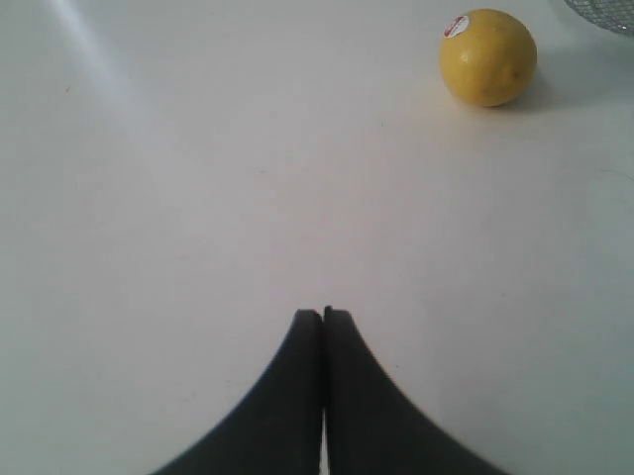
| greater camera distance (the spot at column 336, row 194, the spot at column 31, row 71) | The spot at column 31, row 71 |
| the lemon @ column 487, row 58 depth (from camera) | 28.8 cm |
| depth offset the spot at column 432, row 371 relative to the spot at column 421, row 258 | -4.0 cm |
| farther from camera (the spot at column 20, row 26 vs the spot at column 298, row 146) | The spot at column 20, row 26 |
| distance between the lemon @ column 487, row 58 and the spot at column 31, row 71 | 42.6 cm |
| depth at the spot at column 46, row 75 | 46.9 cm |
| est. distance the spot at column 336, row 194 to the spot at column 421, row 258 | 7.0 cm |
